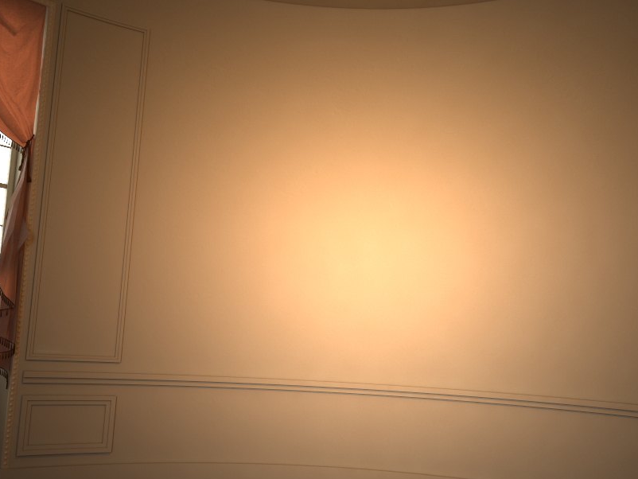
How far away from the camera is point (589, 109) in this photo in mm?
5534

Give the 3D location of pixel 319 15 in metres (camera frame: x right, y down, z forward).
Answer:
(0.01, -2.04, 6.55)

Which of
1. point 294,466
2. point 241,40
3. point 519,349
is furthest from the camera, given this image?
point 241,40

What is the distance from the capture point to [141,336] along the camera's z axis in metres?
5.88

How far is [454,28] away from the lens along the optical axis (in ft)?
20.6

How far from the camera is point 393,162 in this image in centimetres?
626

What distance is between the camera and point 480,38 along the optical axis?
243 inches

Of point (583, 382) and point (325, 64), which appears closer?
point (583, 382)

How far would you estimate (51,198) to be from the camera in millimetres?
5672

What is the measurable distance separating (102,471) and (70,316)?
1.25 m

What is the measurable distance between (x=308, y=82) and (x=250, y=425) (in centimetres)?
307

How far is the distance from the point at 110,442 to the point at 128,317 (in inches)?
39.0

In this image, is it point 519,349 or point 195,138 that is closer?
point 519,349

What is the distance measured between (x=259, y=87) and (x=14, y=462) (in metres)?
3.64

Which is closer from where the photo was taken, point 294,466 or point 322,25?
point 294,466

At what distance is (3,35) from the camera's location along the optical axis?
559cm

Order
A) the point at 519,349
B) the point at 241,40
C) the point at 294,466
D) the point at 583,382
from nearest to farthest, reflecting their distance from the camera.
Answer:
the point at 583,382, the point at 519,349, the point at 294,466, the point at 241,40

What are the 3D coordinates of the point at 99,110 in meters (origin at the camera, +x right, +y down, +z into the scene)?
(-1.78, -1.04, 5.95)

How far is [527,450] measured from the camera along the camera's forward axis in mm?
5398

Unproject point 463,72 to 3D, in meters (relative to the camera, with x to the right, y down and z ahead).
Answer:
(1.27, -1.46, 6.19)

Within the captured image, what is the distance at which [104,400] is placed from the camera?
5.69m

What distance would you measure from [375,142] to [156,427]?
10.1ft

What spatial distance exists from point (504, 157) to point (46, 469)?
173 inches
